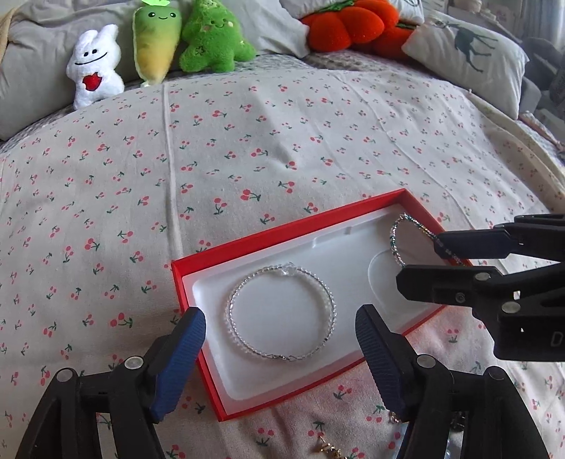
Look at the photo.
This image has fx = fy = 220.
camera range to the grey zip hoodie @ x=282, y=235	not found
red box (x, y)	x=197, y=282
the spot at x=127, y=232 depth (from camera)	208 millimeters
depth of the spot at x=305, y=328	143 millimeters
